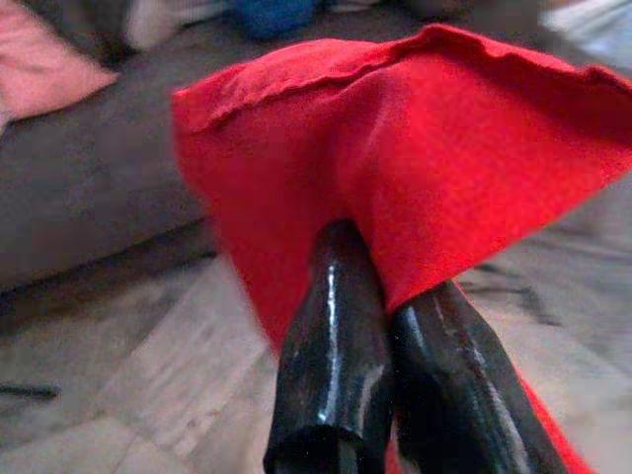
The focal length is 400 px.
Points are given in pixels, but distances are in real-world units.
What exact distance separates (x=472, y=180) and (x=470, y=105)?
0.01 m

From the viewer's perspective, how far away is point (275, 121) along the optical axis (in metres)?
0.10

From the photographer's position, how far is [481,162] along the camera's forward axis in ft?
0.21

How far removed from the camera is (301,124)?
0.302 feet

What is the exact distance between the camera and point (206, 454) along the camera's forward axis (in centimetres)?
70.3

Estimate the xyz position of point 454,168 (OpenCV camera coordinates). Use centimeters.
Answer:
(2.3, -1.0, 6.4)

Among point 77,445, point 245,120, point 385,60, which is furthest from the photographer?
point 77,445

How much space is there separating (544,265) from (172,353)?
2.608 feet

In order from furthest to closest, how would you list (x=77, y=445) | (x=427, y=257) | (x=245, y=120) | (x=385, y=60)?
(x=77, y=445) > (x=245, y=120) > (x=385, y=60) > (x=427, y=257)

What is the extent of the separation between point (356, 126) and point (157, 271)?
2.973 ft

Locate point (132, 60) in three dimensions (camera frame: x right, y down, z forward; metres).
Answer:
(-0.401, -0.378, 0.874)

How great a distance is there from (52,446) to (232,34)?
0.89 meters

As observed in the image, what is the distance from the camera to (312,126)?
3.54 inches

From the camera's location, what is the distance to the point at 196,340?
0.85 meters

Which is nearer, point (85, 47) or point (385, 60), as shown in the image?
point (385, 60)

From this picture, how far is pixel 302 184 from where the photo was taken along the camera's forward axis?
9.9cm

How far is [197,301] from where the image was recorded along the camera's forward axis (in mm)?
909

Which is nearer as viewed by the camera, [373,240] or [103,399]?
[373,240]

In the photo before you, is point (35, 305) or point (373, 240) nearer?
point (373, 240)

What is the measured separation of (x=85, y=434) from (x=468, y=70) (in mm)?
959

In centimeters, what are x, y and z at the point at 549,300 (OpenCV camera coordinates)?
(45.3, 13.3, 76.0)

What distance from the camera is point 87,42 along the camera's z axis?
3.139 ft

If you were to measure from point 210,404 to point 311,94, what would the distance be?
0.78 meters
